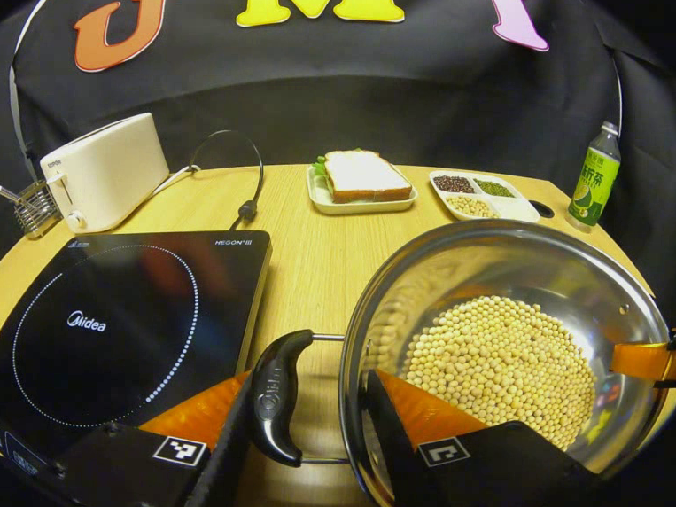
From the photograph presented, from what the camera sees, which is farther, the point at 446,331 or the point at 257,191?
the point at 257,191

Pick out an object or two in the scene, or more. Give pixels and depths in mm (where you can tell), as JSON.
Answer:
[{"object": "steel pot", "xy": [508, 253], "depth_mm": 194}, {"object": "small wire rack", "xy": [33, 206]}, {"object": "plate", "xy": [327, 206], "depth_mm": 323}, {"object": "white toaster", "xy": [106, 168], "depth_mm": 271}, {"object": "black induction cooktop", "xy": [112, 324], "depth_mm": 138}]

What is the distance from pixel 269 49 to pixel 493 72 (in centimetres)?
45.0

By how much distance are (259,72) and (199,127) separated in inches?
6.80

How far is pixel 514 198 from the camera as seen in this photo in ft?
1.134

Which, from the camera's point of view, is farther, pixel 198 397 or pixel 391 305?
pixel 391 305

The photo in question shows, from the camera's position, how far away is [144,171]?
0.365m

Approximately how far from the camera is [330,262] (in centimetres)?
26.6

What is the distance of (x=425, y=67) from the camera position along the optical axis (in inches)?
16.25

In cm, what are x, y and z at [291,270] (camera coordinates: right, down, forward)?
(-4.2, 1.8, 25.6)

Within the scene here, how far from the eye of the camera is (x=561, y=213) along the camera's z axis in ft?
1.127

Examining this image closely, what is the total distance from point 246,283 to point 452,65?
57.4 cm

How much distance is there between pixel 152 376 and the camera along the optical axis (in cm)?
11.7

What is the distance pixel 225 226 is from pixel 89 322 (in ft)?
0.682

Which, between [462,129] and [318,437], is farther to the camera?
[462,129]

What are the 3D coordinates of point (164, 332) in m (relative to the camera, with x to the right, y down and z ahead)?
(-0.105, 0.055, 0.142)

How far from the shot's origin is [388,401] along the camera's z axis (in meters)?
0.103

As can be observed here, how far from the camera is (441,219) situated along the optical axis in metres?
0.327
